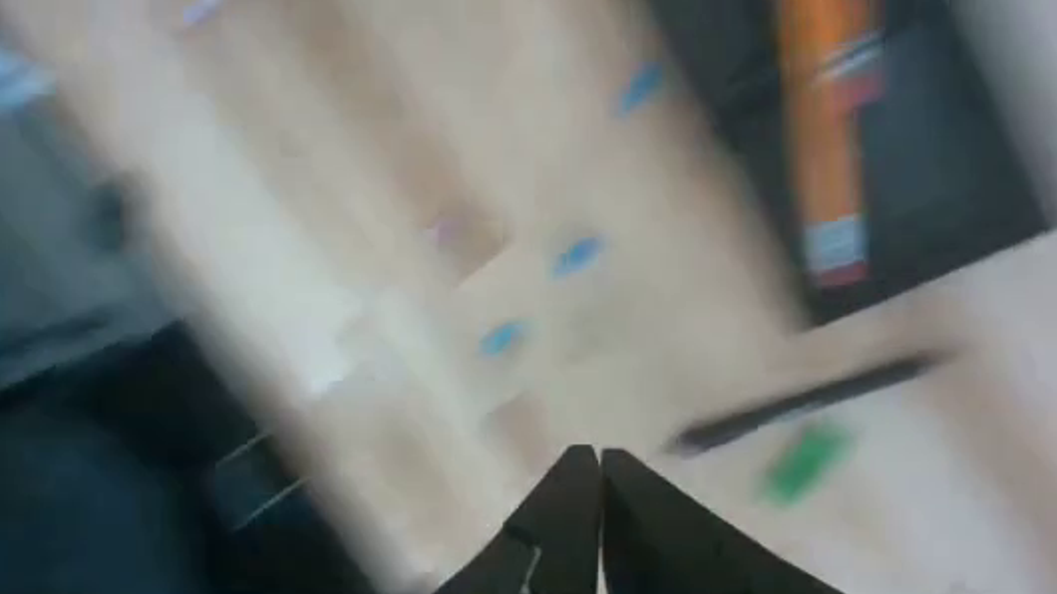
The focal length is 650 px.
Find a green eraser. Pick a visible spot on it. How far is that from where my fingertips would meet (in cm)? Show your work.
Where the fingertips would meet: pixel (597, 470), depth ≈ 10.9 cm
Green eraser: pixel (806, 459), depth ≈ 33.6 cm
Forward = object depth - fingertip depth = 33.6 - 10.9 = 22.7 cm
Right of the fingertips ≈ 13.1 cm
Down from the fingertips ≈ 3.3 cm
Total distance = √(forward² + right² + down²) = √(22.7² + 13.1² + 3.3²) = 26.4 cm
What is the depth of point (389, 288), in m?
0.397
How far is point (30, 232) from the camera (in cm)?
49.4
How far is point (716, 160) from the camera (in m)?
0.309
